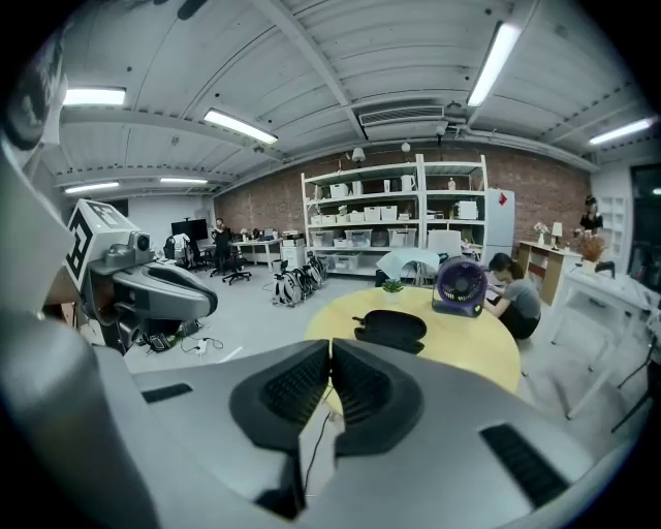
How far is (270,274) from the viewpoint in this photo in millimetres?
3410

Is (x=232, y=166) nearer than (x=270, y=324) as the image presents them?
No

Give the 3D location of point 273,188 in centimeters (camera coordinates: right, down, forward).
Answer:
(-151.3, -194.1, 376.0)

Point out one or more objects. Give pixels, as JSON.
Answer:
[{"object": "person", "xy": [514, 293]}]

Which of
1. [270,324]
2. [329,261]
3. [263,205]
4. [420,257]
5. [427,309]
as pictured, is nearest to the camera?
[427,309]

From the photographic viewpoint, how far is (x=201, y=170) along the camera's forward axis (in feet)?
10.33

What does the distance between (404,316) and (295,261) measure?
3.02 m

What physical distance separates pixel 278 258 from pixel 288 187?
1.86 m

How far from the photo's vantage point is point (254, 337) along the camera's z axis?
4.587ft

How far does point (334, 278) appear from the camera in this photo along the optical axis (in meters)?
2.98

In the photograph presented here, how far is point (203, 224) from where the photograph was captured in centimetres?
453.6

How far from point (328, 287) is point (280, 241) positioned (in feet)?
6.42

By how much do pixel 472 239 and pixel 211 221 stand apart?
24.572 ft

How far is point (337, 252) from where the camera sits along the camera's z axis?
296.3cm

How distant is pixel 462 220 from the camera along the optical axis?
1807 millimetres

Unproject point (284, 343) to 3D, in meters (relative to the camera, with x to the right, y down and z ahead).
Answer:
(-0.432, 0.767, 1.338)

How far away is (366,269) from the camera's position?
8.828 ft

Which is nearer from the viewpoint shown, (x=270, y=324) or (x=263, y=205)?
(x=270, y=324)
